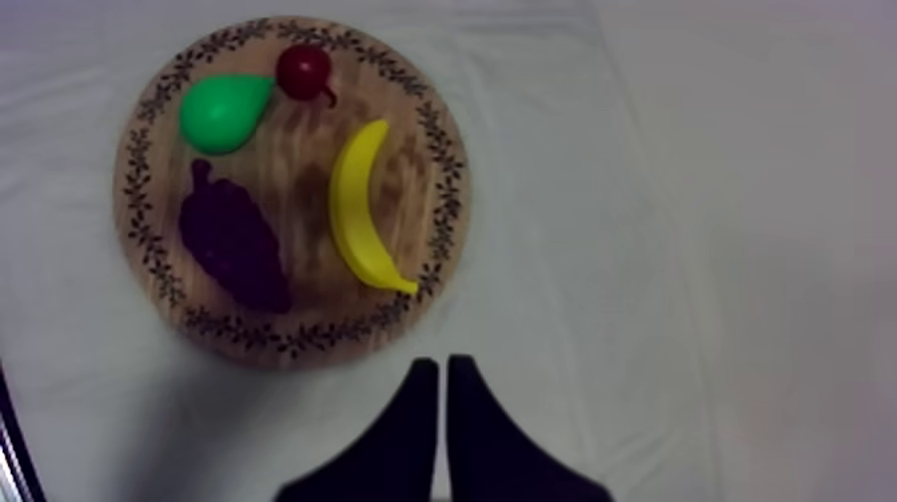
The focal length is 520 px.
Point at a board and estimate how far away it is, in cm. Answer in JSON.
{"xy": [301, 174], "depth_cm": 40.9}
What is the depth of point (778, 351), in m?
0.489
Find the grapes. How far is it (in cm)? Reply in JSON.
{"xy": [234, 240], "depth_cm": 34.4}
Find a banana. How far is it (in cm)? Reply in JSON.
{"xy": [362, 207], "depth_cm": 39.3}
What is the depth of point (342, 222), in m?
0.387
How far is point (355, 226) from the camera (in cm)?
39.0
